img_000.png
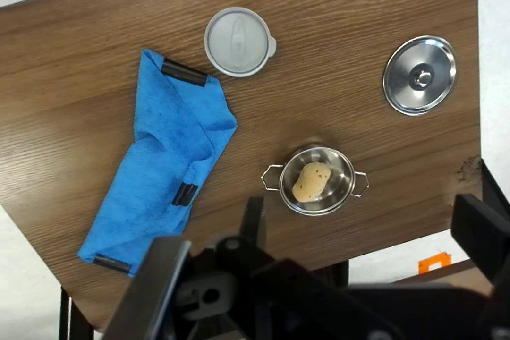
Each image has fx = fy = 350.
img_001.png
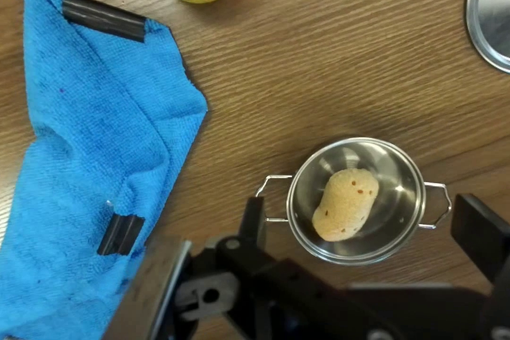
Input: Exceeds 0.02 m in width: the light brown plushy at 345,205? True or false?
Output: True
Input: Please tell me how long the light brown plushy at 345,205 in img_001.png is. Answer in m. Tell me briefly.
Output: Around 0.062 m, longest side.
